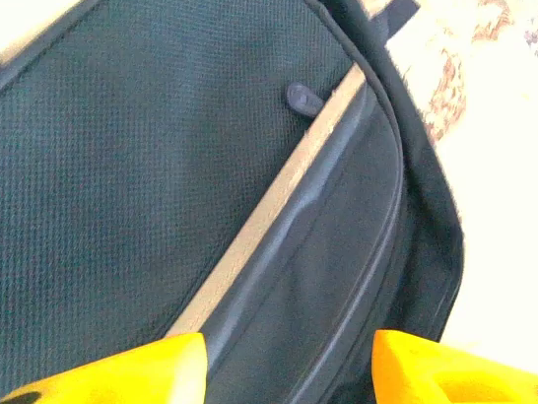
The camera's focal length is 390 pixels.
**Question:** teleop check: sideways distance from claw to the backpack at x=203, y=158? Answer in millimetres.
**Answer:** With respect to the gripper tips, the lateral displacement of the backpack at x=203, y=158 is 36 mm left.

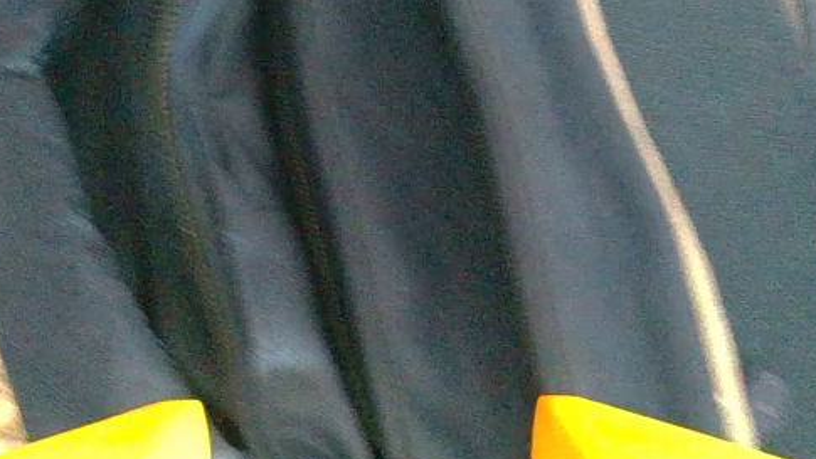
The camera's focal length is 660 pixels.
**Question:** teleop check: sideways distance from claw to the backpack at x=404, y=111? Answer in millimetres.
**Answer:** With respect to the gripper tips, the lateral displacement of the backpack at x=404, y=111 is 11 mm right.

